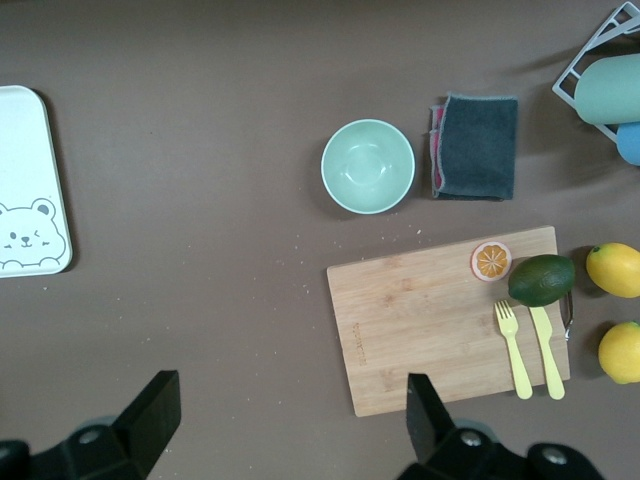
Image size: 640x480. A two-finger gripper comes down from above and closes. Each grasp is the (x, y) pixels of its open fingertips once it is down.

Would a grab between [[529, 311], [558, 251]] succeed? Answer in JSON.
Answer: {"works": true}

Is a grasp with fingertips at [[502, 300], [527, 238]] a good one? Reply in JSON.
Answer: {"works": false, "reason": "slips"}

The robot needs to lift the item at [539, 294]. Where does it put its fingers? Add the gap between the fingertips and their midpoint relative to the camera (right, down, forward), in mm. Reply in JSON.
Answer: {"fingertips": [[518, 305], [558, 251]], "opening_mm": 90, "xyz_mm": [293, 50, 522]}

